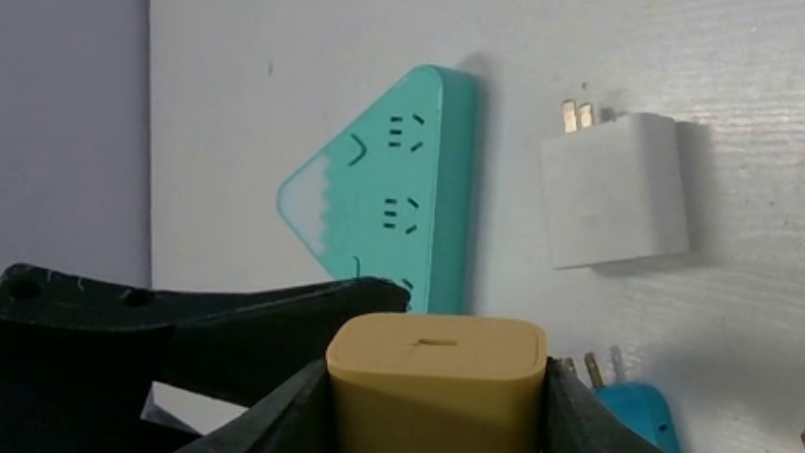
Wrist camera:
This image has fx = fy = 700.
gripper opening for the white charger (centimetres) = 6
